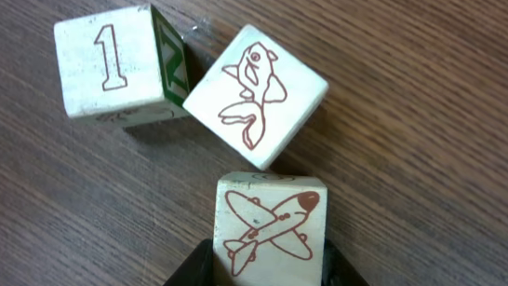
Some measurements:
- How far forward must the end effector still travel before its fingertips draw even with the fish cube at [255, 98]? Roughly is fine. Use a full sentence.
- Moving straight along its axis, the tool tip reaches the level of the fish cube at [255, 98] after 9 mm.
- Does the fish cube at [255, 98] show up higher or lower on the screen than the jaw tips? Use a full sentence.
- In the 2D image, the fish cube at [255, 98] appears higher than the jaw tips.
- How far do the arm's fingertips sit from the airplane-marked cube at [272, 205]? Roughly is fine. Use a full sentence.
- From the end effector fingertips to the airplane-marked cube at [272, 205] it is 21 mm.
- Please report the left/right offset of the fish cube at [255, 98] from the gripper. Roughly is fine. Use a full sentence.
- To line the gripper up with the fish cube at [255, 98], it needs to move 3 mm to the left.
